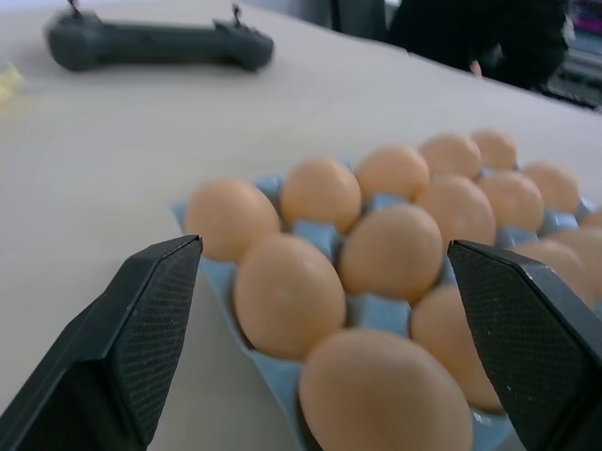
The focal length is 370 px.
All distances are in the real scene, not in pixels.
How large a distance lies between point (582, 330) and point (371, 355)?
5.5 cm

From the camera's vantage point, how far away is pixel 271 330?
0.129 metres

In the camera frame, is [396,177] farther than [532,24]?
No

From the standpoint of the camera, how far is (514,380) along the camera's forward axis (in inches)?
2.82

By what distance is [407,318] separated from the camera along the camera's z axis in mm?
139

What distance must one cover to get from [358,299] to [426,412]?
0.059 meters

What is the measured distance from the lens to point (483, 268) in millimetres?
85

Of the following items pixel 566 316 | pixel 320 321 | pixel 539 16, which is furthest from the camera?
pixel 539 16

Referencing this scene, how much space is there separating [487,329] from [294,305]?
6.5cm

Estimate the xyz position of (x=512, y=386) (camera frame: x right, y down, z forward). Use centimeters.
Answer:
(4.2, 3.2, 7.2)

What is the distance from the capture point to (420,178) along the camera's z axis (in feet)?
0.682

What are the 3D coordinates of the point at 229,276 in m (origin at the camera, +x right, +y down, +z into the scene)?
(-0.029, 0.020, 0.151)

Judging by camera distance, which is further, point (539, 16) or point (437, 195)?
point (539, 16)

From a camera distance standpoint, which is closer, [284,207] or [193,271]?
[193,271]

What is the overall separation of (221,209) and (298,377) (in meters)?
0.079

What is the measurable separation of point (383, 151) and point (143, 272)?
178 mm

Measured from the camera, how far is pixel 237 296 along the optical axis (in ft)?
0.458

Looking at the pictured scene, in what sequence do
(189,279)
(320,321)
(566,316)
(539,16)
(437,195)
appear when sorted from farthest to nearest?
(539,16) > (437,195) > (320,321) > (189,279) > (566,316)

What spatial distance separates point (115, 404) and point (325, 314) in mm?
84

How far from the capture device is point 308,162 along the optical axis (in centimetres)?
20.1

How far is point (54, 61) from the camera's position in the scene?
382mm

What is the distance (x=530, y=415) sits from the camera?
67 mm

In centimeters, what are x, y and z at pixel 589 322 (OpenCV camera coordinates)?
(4.8, 1.6, 6.0)
